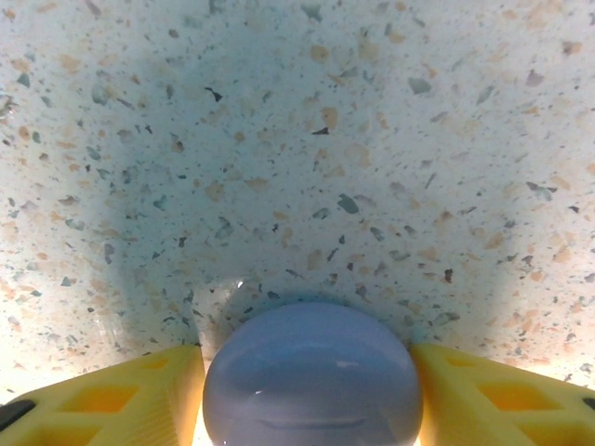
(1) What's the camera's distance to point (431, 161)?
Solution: Approximately 0.073 meters.
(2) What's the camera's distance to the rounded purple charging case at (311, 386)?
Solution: Approximately 0.070 meters.
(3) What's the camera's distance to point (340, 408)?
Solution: Approximately 0.071 meters.
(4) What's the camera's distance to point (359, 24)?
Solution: Approximately 0.064 meters.
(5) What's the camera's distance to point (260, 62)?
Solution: Approximately 0.066 meters.
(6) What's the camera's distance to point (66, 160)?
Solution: Approximately 0.073 meters.
